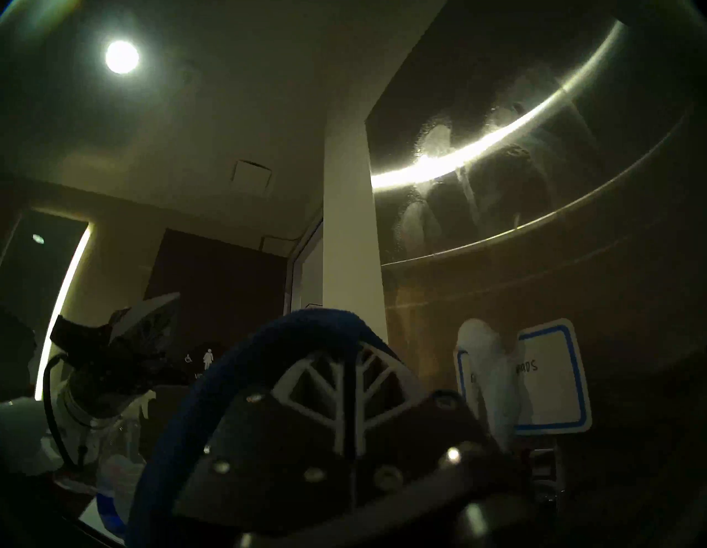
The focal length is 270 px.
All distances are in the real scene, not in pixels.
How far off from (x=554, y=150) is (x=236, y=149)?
179.1 centimetres

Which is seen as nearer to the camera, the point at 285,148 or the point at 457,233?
the point at 457,233

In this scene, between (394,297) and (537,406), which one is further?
(394,297)

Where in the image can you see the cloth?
(306, 322)

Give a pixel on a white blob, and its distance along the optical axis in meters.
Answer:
[485, 367], 0.168 meters

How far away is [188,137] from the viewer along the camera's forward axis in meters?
1.497

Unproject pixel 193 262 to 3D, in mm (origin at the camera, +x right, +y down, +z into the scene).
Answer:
(-1064, -61, 1764)

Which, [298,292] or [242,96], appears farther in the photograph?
[298,292]

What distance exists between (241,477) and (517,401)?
0.515 ft

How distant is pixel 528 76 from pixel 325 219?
1.842 ft

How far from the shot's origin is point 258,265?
201.2cm

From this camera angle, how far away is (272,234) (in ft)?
6.895

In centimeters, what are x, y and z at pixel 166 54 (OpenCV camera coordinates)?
(-92.8, -110.3, 108.9)

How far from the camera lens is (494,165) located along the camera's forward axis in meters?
0.193

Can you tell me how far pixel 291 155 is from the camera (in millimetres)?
1632

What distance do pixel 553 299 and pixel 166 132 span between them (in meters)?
1.990

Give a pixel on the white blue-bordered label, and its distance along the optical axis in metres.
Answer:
(551, 376), 0.130 metres

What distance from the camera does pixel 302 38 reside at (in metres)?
1.082

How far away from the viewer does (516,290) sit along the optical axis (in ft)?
0.527

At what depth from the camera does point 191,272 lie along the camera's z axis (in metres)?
1.730
